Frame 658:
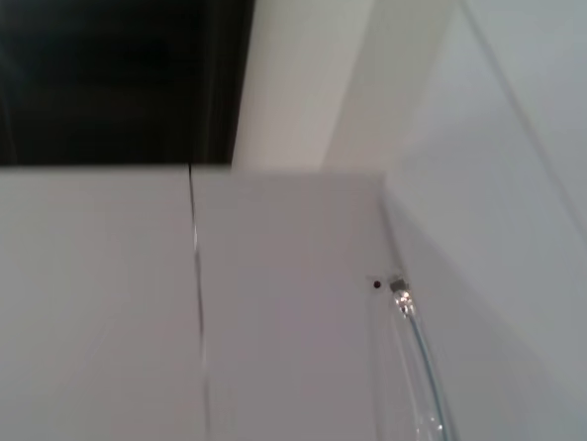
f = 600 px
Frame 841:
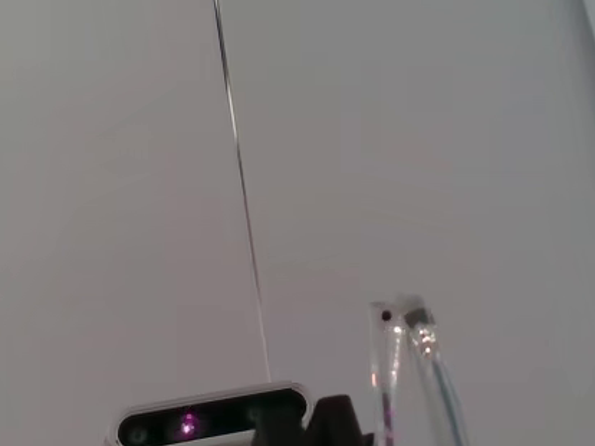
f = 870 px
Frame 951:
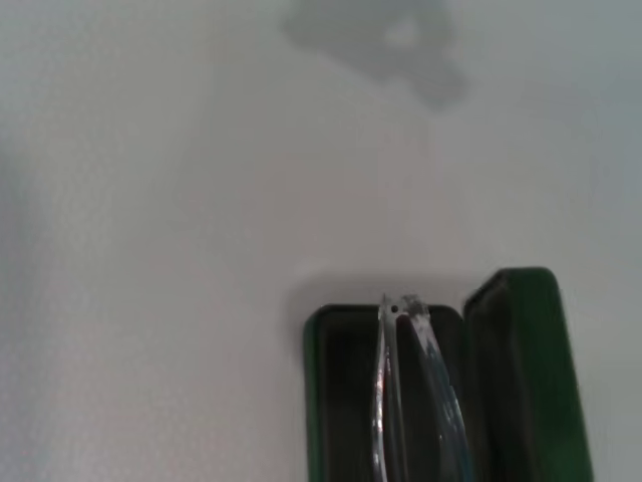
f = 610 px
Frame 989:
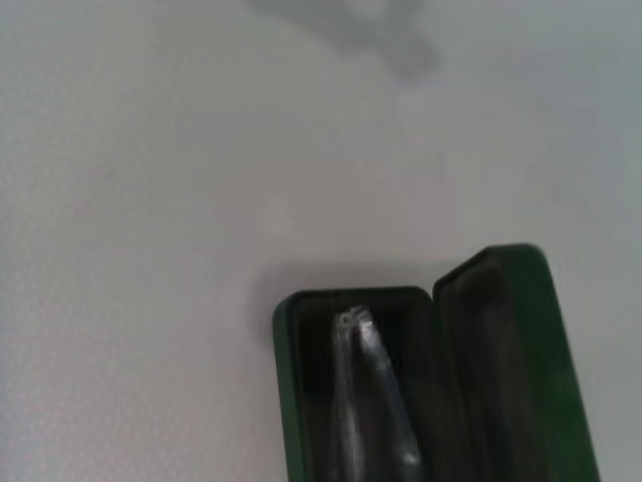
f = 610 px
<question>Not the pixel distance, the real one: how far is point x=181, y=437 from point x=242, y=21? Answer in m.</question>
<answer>0.19 metres.</answer>
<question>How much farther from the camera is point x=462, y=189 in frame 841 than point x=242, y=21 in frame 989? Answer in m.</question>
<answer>0.50 metres.</answer>
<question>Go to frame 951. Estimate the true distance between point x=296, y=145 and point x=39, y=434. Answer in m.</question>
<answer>0.16 metres.</answer>
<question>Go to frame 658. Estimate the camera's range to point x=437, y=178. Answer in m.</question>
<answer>0.87 metres.</answer>
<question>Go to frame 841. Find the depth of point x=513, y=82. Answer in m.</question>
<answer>0.81 metres.</answer>
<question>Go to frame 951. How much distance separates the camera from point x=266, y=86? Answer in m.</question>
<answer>0.29 metres.</answer>
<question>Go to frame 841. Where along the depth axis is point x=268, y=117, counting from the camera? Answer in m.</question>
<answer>0.78 metres.</answer>
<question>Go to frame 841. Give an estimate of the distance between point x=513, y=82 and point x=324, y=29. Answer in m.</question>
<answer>0.18 metres.</answer>
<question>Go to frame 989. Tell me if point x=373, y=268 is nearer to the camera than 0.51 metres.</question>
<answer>Yes.</answer>
